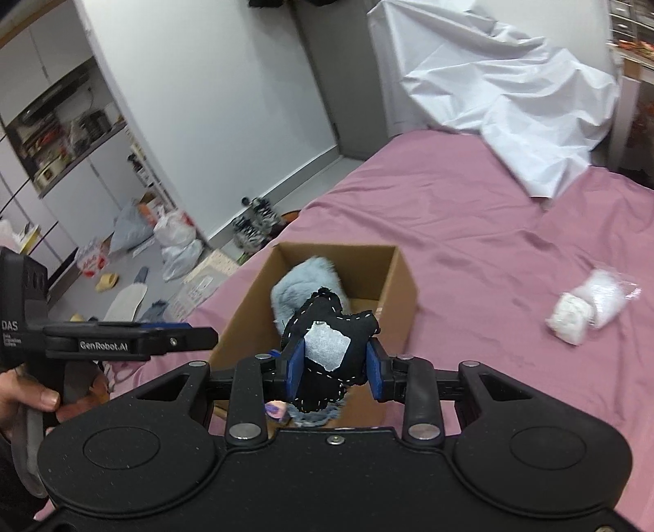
The distance between the lens and the point at (321, 83) is 1.5 metres.
The distance from the camera to the point at (107, 160) is 1.8 metres.
For the point at (562, 188) versus the point at (207, 202), the deeper object is the point at (207, 202).
The camera is separated from the point at (223, 72) by 1.1 metres.
Looking through the camera, the point at (256, 66) is about 1.2 metres away.
Measured point to point, the point at (223, 72) and the point at (107, 160) are 1.4 metres apart.
